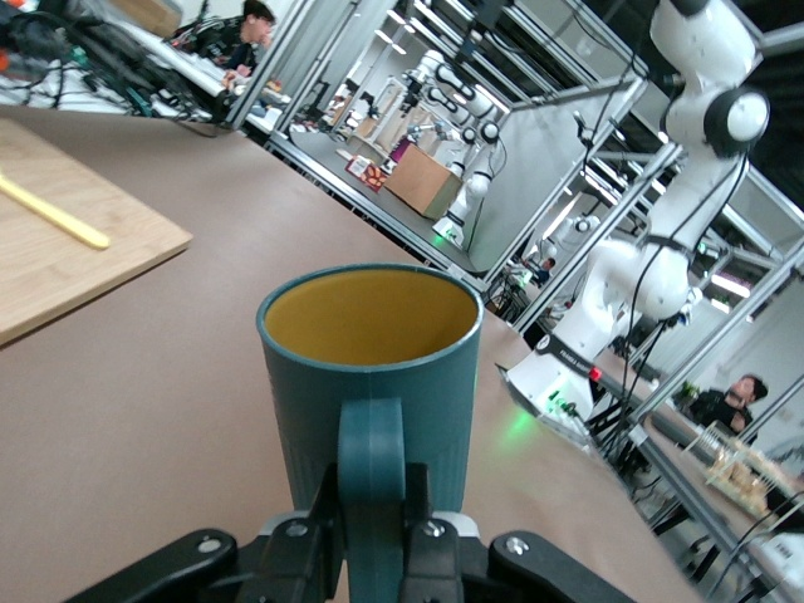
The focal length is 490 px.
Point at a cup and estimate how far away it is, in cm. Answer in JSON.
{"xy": [369, 344], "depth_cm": 21.1}
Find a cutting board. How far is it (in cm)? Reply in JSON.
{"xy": [52, 273], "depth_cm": 38.8}
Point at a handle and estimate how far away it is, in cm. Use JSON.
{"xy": [57, 216], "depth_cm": 44.9}
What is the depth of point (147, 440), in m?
0.334
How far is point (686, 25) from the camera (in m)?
0.784
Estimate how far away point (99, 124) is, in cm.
79.4
